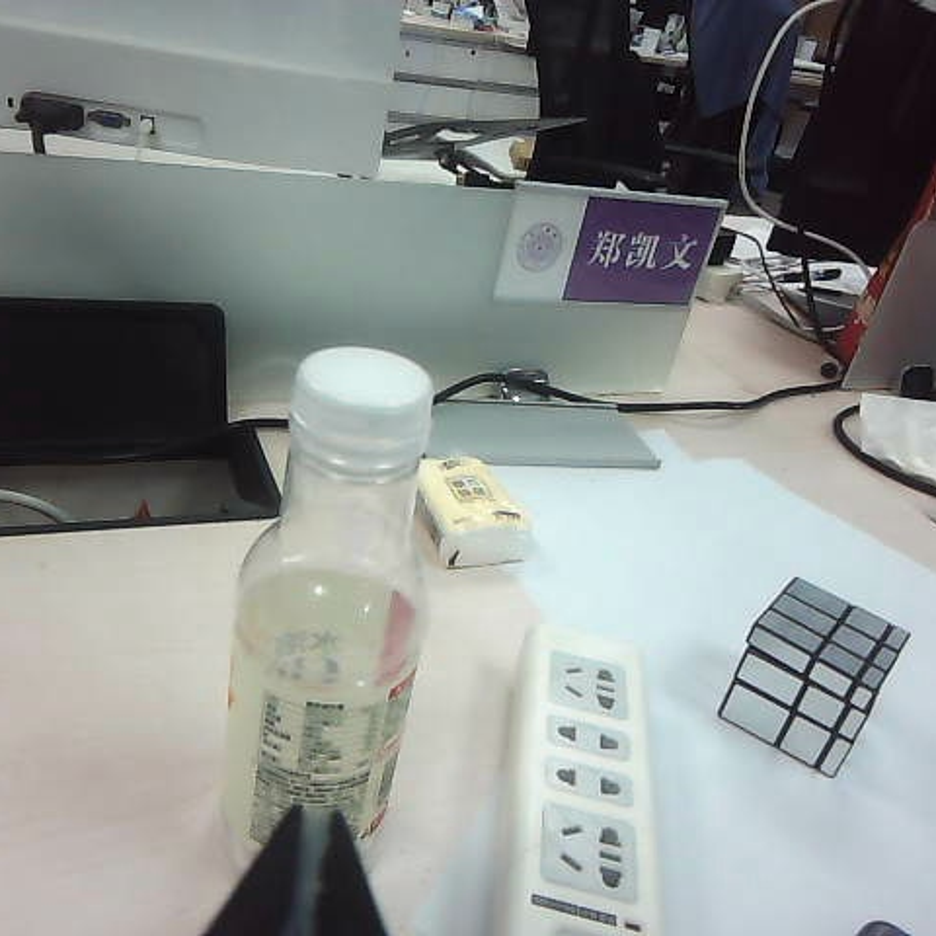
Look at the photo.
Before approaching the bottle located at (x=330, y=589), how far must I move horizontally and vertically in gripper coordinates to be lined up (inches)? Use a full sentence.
The sideways and vertical offset from the gripper's axis to the bottle located at (x=330, y=589) is 0.5 inches to the left and 3.1 inches down.

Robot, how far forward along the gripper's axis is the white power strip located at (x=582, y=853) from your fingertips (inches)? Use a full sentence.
The white power strip located at (x=582, y=853) lies ahead of the gripper tips, along the gripper axis, by 5.9 inches.

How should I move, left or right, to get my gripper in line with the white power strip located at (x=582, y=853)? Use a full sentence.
Measured against the claw, the white power strip located at (x=582, y=853) lies right.

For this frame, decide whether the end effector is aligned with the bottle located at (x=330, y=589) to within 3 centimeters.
nope

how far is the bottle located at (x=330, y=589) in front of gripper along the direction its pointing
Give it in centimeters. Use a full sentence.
The gripper's remaining advance to be level with the bottle located at (x=330, y=589) is 14.8 centimeters.

